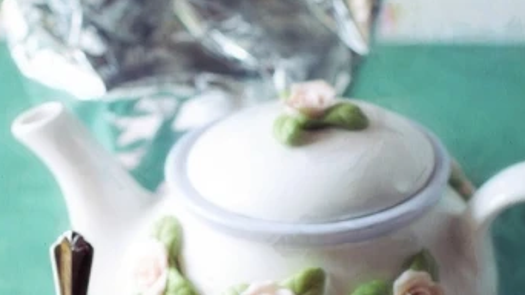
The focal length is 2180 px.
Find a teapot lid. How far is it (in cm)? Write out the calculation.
Position in the image: (309, 171)
Endpoints: (168, 174), (447, 171)
Span in pixels = sqrt((447 - 168)^2 + (174 - 171)^2) = 279 px
Actual span: about 10.4 cm
Depth = focal length * actual span / span in pixels = 2180 * 10.4 / 279 = 81.3 cm
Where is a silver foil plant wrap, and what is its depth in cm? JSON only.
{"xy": [200, 25], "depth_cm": 103.0}
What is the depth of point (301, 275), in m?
0.79
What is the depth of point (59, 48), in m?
1.02
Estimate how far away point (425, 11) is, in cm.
107.8
